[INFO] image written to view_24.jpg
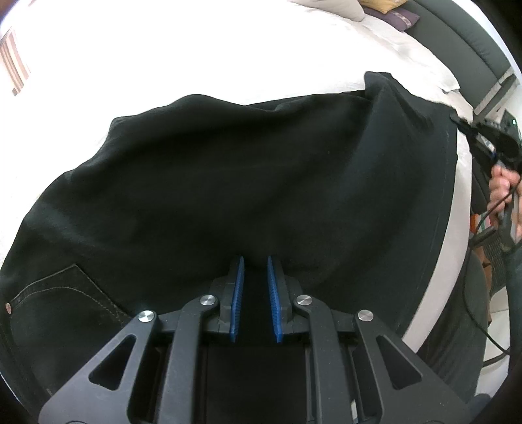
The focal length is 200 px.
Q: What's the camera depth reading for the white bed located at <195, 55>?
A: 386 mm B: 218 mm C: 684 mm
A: B
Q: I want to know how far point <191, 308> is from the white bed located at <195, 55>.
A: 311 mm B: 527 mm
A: A
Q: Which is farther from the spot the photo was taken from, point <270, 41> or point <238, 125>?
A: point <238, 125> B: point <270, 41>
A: B
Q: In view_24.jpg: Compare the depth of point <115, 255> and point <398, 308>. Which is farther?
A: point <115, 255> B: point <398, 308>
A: B
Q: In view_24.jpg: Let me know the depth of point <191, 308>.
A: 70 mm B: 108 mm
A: A
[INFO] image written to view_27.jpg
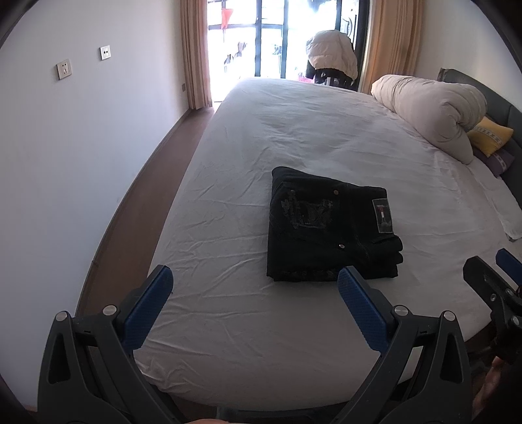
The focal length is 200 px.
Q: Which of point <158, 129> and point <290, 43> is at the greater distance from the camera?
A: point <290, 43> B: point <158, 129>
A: A
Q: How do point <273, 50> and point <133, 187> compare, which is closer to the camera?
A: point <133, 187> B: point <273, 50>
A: A
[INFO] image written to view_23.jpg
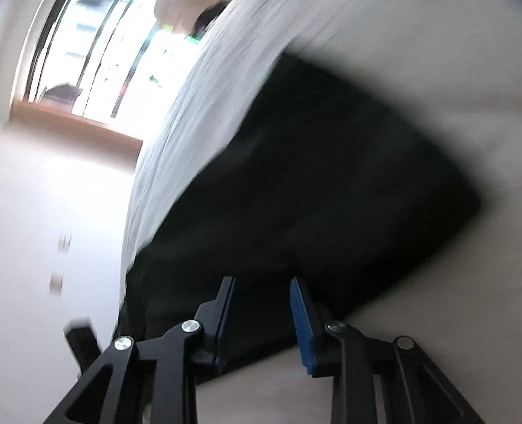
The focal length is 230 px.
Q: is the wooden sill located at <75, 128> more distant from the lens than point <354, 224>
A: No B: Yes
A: B
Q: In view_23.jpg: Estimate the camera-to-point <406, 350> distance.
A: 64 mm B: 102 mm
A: A
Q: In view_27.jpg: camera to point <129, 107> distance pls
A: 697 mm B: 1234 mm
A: B
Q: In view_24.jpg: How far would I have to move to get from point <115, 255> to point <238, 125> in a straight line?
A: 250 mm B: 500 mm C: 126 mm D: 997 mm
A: C
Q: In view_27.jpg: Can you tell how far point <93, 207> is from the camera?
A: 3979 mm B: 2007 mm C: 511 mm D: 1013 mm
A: D
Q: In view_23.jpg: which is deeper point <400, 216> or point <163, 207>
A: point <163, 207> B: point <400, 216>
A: A
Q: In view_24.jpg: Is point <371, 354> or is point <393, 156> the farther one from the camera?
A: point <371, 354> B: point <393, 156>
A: B
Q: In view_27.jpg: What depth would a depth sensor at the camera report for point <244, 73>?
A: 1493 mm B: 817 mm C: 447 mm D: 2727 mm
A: D
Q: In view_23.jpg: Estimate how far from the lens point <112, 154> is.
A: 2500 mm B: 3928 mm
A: A
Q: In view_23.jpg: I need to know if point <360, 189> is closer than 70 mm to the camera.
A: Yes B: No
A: B
